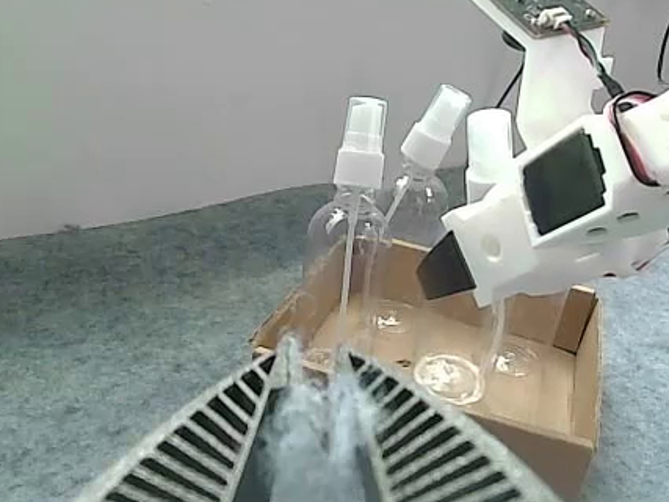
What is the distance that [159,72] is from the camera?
0.490 m

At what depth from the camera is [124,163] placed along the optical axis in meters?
0.503

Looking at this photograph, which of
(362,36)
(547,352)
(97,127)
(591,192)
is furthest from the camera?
(362,36)

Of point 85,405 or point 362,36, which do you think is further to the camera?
point 362,36

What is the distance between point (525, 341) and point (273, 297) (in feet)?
0.520

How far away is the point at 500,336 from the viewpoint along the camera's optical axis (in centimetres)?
42.2

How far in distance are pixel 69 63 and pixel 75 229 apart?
11.4cm

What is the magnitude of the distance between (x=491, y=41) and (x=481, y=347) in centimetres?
36.5

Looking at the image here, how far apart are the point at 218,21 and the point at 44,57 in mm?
122

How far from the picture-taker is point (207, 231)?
20.34 inches

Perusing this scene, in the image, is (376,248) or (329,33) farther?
(329,33)

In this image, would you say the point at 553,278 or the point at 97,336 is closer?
the point at 553,278

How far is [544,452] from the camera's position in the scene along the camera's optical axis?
0.293m

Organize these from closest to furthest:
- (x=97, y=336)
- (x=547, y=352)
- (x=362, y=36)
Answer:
(x=97, y=336) < (x=547, y=352) < (x=362, y=36)

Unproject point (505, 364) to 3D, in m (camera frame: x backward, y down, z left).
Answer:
(-0.408, 0.065, -0.098)

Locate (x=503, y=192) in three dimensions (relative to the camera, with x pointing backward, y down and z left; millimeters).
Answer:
(-256, -21, -61)

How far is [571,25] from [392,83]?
374 mm

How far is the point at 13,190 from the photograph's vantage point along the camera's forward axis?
463mm

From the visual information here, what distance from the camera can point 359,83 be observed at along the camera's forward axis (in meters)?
0.601

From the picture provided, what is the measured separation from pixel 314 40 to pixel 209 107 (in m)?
0.101

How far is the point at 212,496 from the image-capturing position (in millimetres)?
97

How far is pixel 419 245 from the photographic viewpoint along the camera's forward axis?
1.367ft

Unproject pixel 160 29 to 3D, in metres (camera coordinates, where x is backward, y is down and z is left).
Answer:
(-0.478, -0.149, 0.117)
